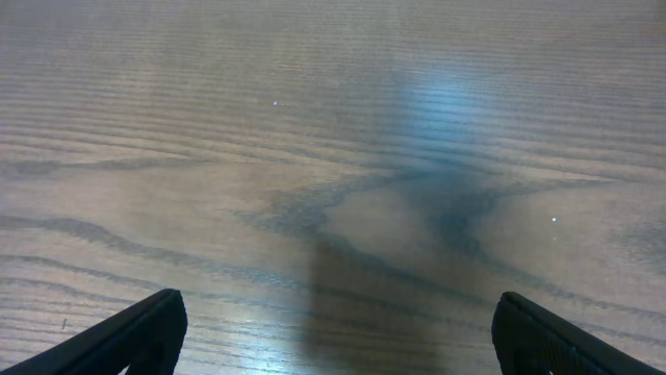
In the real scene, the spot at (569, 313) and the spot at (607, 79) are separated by 16.1 cm, point to point.
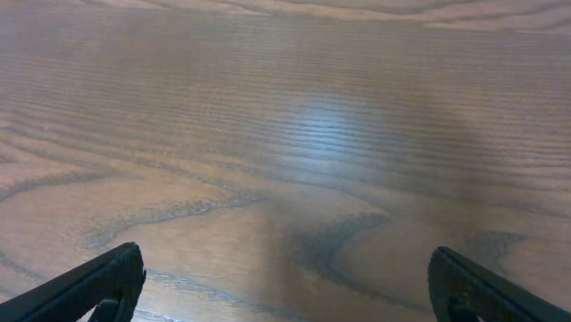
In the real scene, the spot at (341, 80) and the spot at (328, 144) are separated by 6.0 cm, point to point.
